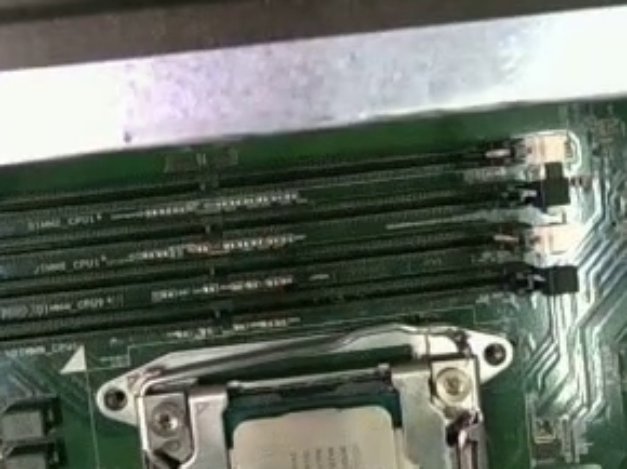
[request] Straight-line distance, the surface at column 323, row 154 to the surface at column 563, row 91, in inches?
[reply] 5.9
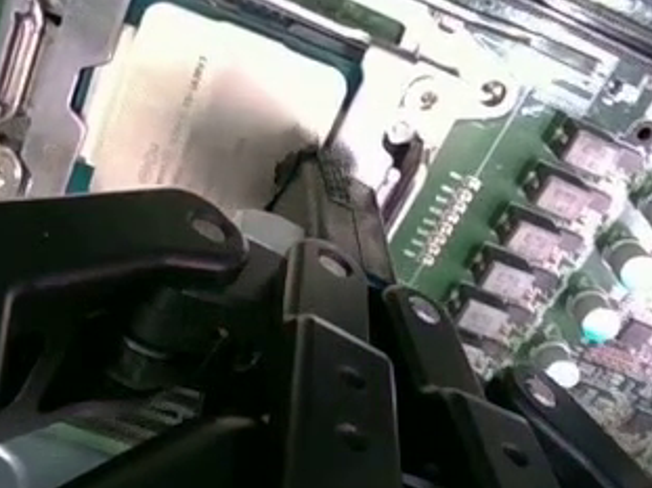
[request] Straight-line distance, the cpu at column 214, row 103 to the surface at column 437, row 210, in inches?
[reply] 2.1
